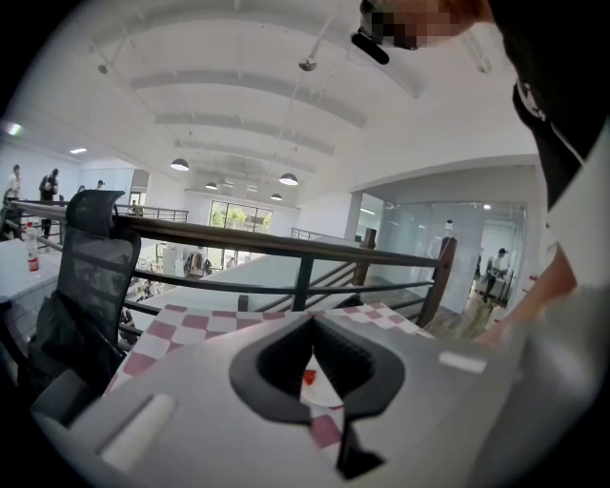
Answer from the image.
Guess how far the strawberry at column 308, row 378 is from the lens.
0.257 meters
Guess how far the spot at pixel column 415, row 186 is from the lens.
2.641 meters
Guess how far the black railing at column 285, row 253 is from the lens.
0.574 meters
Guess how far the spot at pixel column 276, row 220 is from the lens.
5.473 meters
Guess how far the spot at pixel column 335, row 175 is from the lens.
3.787 meters
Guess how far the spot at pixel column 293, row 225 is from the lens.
5.613 meters
